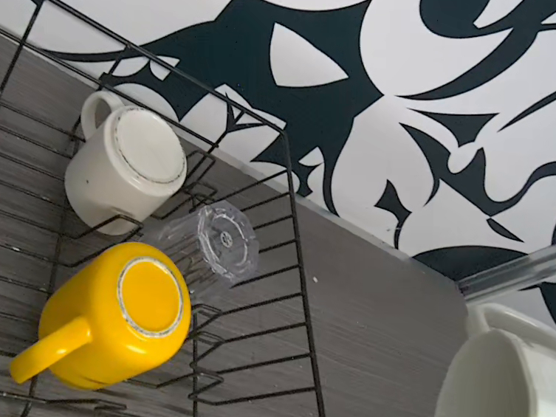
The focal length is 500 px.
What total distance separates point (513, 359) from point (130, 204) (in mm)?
272

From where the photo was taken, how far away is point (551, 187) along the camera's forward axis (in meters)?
0.848

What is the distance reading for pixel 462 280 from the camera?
3.449 feet

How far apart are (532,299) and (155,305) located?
2.794 feet

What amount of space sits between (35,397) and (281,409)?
0.941 feet

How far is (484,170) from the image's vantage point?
803 mm

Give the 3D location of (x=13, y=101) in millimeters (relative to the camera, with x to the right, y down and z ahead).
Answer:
(-262, -100, 441)

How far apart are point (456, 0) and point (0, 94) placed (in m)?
0.479

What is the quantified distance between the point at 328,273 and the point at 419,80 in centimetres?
26.6

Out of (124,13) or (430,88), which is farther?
(430,88)

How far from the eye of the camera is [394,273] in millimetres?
867

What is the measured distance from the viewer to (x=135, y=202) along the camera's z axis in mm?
392

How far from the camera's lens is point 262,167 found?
0.731 meters

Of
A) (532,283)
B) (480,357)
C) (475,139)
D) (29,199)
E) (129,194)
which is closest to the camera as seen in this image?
(480,357)

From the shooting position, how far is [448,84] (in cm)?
66.1

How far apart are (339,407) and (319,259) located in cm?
18.7

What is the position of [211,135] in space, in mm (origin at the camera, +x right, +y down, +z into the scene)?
(-94, -95, 670)

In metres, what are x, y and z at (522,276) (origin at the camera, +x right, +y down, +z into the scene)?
(0.409, 0.107, 1.001)

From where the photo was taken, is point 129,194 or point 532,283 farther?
point 532,283

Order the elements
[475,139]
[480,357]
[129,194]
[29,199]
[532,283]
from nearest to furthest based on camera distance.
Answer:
[480,357] → [129,194] → [29,199] → [475,139] → [532,283]

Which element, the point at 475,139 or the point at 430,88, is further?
the point at 475,139

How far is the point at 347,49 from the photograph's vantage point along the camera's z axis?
0.596 metres

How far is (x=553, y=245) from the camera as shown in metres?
0.980
